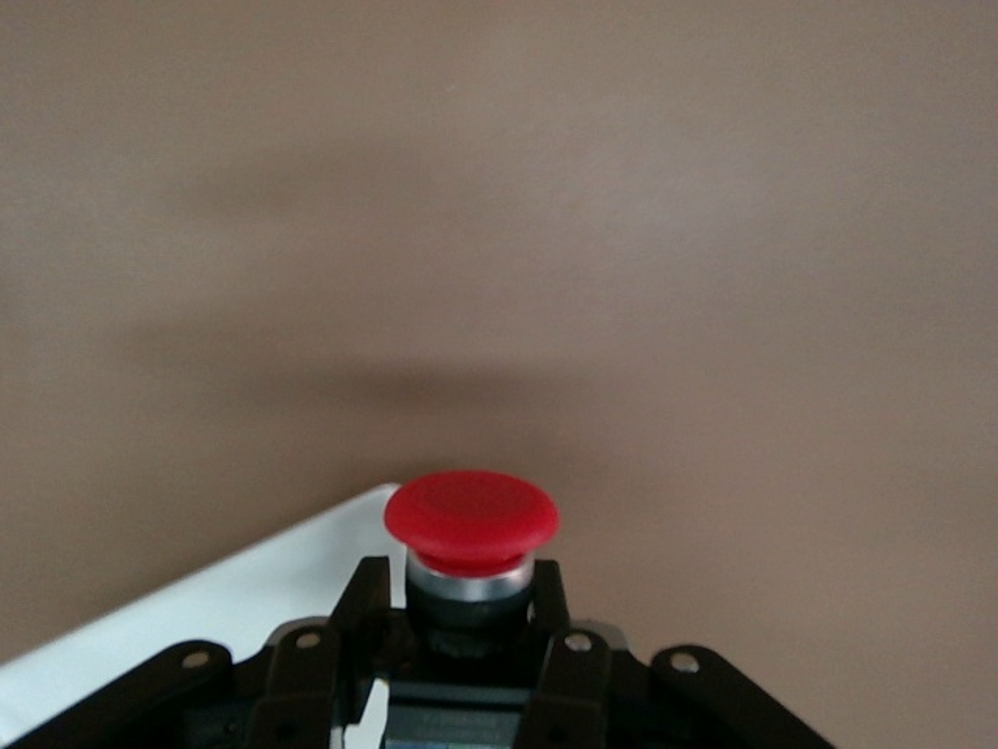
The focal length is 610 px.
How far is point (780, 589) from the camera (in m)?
0.44
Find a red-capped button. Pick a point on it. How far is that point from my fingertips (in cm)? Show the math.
Where the fingertips would meet: pixel (463, 596), depth ≈ 16.4 cm
Red-capped button: pixel (470, 523), depth ≈ 15.0 cm
Forward = object depth - fingertip depth = 15.0 - 16.4 = -1.4 cm
Right of the fingertips ≈ 0.3 cm
Down from the fingertips ≈ -2.3 cm
Total distance = √(forward² + right² + down²) = √((-1.4)² + 0.3² + (-2.3)²) = 2.7 cm
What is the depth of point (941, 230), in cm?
40.1
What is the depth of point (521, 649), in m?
0.14
